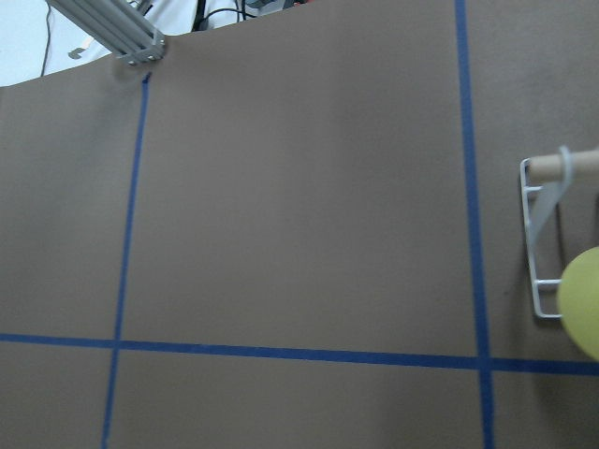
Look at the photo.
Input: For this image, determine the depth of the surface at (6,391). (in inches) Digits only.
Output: 21.6
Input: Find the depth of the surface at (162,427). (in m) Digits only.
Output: 0.450
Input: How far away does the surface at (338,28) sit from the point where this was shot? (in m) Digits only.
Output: 0.485
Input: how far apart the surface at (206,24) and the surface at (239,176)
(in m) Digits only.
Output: 0.329
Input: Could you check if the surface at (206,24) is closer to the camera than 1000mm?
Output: yes
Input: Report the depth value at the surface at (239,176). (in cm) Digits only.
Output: 48.9
